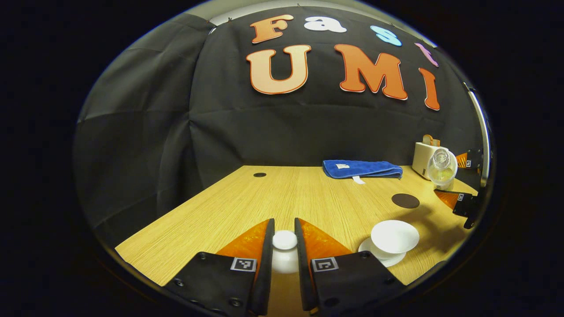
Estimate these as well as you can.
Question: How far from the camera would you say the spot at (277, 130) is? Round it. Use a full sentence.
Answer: Looking through the camera, the spot at (277, 130) is about 67cm away.

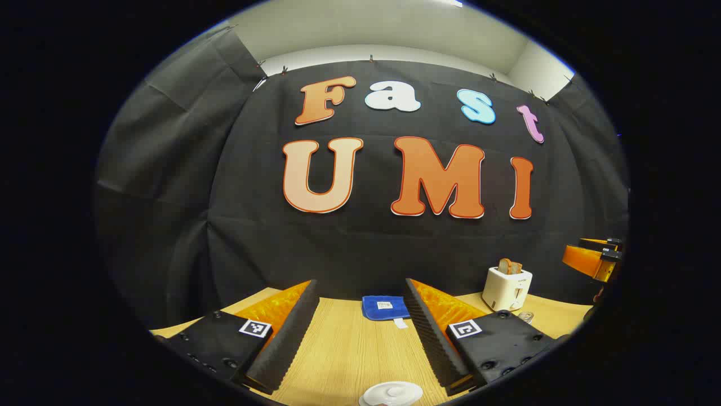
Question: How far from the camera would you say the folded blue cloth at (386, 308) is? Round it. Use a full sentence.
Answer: Looking through the camera, the folded blue cloth at (386, 308) is about 56cm away.

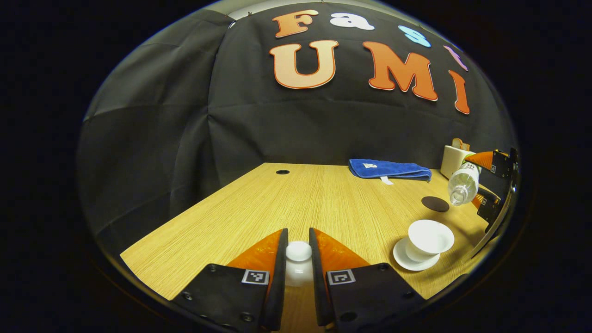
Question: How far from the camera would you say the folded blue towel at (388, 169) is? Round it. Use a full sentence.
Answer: Looking through the camera, the folded blue towel at (388, 169) is about 55cm away.

